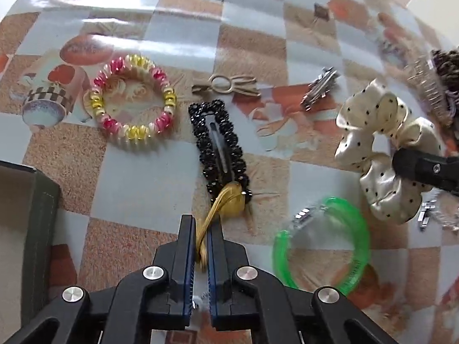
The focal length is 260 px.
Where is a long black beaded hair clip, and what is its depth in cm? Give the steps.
Pixel: (220, 157)
Opposite edges: (199, 158), (240, 148)
Size in the image = √((240 - 199)² + (158 - 148)²) = 42 px
Actual size ≈ 2.9 cm
Distance = focal length · actual size / size in the image = 260 · 2.9 / 42 = 18.0 cm
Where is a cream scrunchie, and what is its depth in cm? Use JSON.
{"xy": [372, 111], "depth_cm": 15.2}
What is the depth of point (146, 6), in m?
0.230
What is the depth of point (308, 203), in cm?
17.8
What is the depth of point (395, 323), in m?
0.146
